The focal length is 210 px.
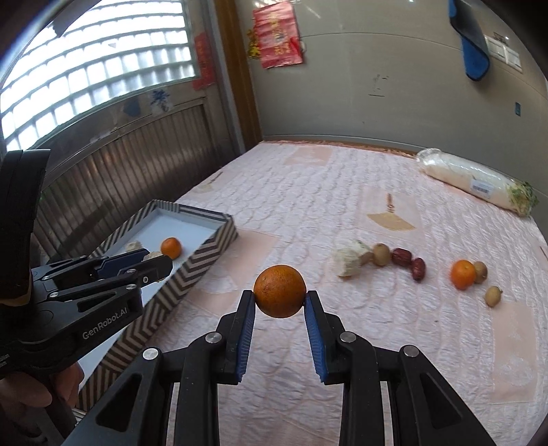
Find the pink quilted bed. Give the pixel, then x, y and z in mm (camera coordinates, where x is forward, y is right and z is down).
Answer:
[308, 192], at (365, 60, -91)

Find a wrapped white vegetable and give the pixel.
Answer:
[476, 184]

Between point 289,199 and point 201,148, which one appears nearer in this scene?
point 289,199

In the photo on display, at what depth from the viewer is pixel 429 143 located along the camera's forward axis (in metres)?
0.510

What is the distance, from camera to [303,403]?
132 millimetres

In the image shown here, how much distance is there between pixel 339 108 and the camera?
596mm

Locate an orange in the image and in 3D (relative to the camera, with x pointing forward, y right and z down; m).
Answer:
(280, 291), at (0.112, 0.003, 0.025)

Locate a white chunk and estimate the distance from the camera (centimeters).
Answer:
(351, 262), 20.4 centimeters

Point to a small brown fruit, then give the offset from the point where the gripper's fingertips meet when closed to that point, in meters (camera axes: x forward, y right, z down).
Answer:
[381, 254], offset (0.084, 0.117, -0.025)

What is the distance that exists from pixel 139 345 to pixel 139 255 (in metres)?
0.104

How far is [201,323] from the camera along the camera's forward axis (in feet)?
0.665

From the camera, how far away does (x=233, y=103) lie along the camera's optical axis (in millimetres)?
642

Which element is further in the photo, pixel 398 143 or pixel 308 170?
pixel 398 143

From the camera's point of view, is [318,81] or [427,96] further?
[318,81]

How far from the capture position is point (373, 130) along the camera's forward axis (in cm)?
59.4

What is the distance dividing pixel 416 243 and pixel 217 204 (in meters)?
0.339

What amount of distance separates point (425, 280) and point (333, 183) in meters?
0.248

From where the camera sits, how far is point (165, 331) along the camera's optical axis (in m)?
0.197

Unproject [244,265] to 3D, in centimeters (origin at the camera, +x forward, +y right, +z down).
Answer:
(25.5, -3.7, 2.6)

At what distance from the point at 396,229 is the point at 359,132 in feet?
1.738

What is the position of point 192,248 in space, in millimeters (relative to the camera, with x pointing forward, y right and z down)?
(294, -120, 7)

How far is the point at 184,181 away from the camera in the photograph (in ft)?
1.976
